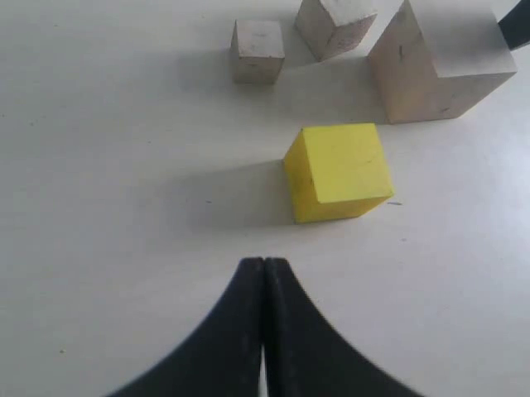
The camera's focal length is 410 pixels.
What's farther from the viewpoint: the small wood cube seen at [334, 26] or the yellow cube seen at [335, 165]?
small wood cube
